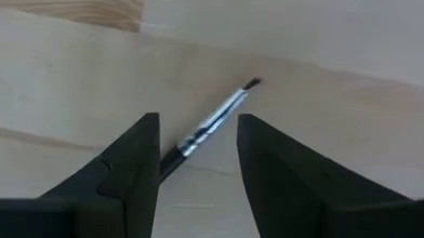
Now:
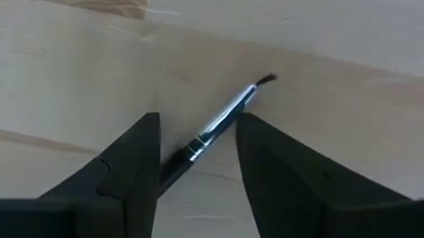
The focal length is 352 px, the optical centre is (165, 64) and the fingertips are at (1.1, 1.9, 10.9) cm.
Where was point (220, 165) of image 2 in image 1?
[213, 160]
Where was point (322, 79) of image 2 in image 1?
[303, 83]
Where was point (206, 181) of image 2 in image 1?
[199, 174]
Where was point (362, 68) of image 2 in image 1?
[344, 73]
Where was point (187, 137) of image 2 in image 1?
[182, 135]
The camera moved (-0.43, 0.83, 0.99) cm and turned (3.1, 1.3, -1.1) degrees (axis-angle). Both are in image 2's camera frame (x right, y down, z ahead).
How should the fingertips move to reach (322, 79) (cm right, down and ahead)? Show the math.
In image 1: (303, 83)
Lens distortion: small
Without the rotation = (303, 83) rotated by (-3.1, -1.3, 1.1) degrees = (294, 104)
Shift in x = 294 − 322 = -28 px
Pixels from centre = 294 − 165 = 129 px
Depth = (focal length × move right − pixels from centre × move ahead) / shift = (352 × (-0.43) − 129 × 0.99) / (-28) = (-151.36 − 127.71) / (-28) = -279.07 / (-28) = 10.0 cm
Right of the camera = (x − centre x) × depth / focal length = (322 − 165) × 10.0 / 352 = 4.5 cm
Down from the camera = (y − centre y) × depth / focal length = (79 − 64) × 10.0 / 352 = 0.4 cm
From the fingertips = (right, down, depth) − fingertips = (4.5, 0.4, 10.0) − (1.1, 1.9, 10.9) = (3.4, -1.5, -0.9) cm
Would closing now pinch that exact spot? maybe
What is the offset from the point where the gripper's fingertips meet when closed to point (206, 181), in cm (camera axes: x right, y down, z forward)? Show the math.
In image 1: (199, 174)
Lens distortion: small
Without the rotation = (199, 174) rotated by (-3.1, -1.3, 1.1) degrees = (189, 196)
Shift in x = 189 − 206 = -17 px
Pixels from centre = 189 − 165 = 24 px
Depth = (focal length × move right − pixels from centre × move ahead) / shift = (352 × (-0.43) − 24 × 0.99) / (-17) = (-151.36 − 23.76) / (-17) = -175.12 / (-17) = 10.3 cm
Right of the camera = (x − centre x) × depth / focal length = (206 − 165) × 10.3 / 352 = 1.2 cm
Down from the camera = (y − centre y) × depth / focal length = (181 − 64) × 10.3 / 352 = 3.4 cm
From the fingertips = (right, down, depth) − fingertips = (1.2, 3.4, 10.3) − (1.1, 1.9, 10.9) = (0.1, 1.5, -0.6) cm
Would closing now pinch that exact spot? maybe
